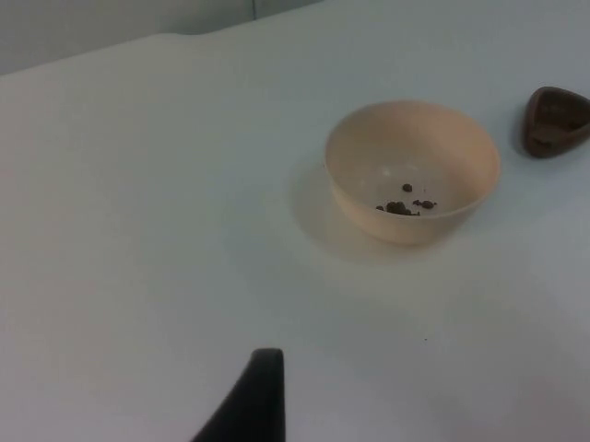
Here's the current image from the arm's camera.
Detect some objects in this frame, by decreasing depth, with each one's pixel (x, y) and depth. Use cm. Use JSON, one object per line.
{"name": "dark brown bowl", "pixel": [557, 120], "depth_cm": 59.2}
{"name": "beige plastic bowl", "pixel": [436, 159], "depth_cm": 53.7}

